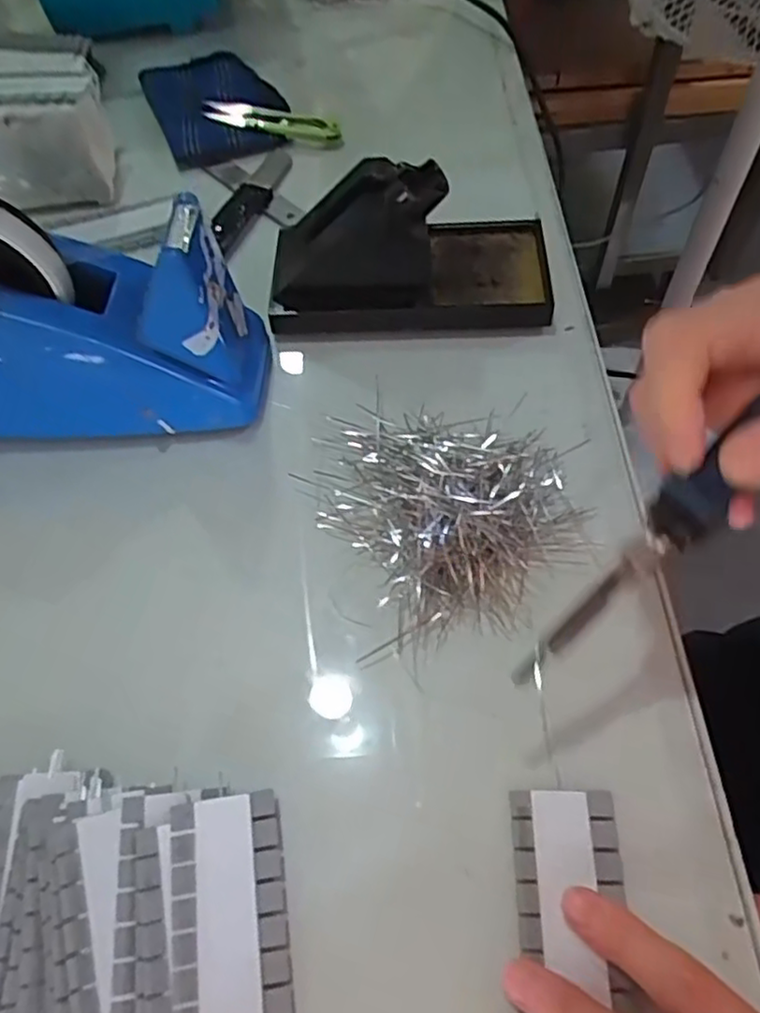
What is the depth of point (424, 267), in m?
0.354
